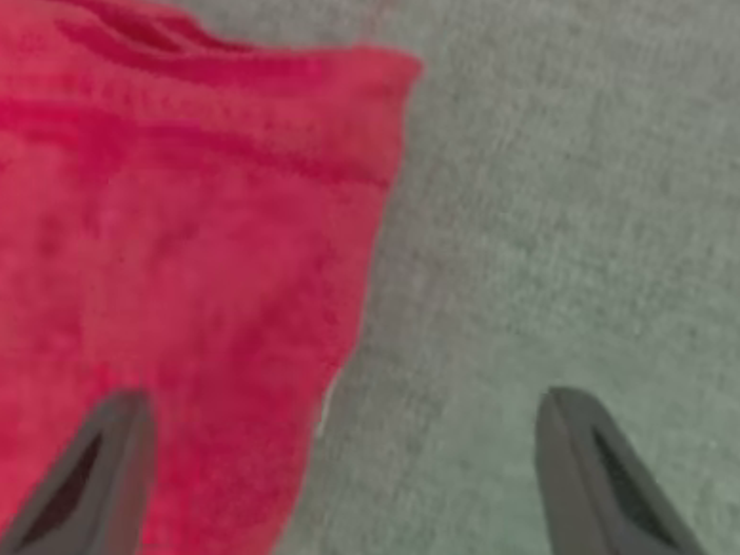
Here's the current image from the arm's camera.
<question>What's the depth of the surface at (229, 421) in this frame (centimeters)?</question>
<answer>About 13.6 centimeters.</answer>
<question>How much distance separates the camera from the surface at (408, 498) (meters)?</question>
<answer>About 0.142 meters.</answer>
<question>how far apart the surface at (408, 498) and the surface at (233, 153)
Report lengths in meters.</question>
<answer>About 0.058 meters.</answer>
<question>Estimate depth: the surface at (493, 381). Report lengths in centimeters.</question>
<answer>About 14.6 centimeters.</answer>
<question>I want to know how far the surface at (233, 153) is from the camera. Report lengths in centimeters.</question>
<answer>About 14.0 centimeters.</answer>
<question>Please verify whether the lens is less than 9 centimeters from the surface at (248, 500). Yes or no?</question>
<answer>No.</answer>
